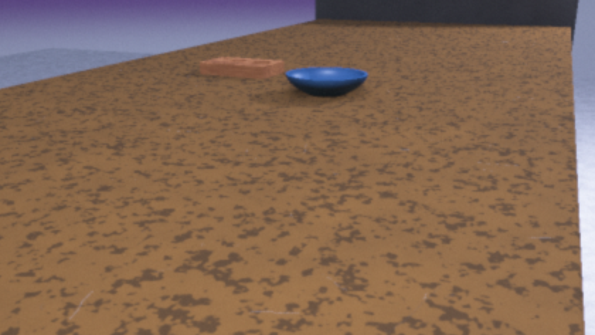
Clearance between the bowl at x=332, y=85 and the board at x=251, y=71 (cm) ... 8.2
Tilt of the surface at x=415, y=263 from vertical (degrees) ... 90
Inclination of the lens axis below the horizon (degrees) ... 17
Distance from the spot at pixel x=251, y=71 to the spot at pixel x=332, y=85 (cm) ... 18.7
